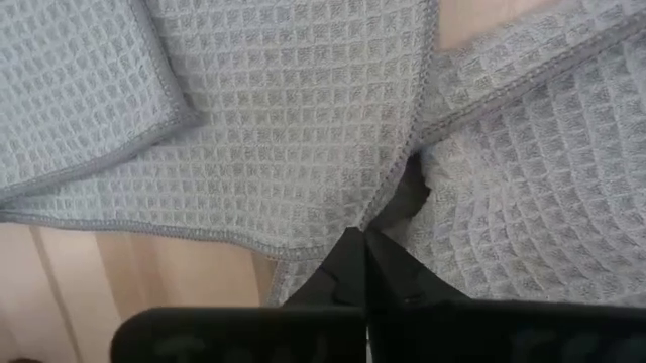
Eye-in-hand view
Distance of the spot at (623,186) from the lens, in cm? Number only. 11.1
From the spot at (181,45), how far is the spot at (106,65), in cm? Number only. 3.7
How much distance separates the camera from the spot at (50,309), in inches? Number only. 7.8
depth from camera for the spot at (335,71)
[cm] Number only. 12.2
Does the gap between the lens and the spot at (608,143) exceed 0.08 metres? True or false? True.
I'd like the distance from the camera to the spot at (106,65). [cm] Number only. 14.1
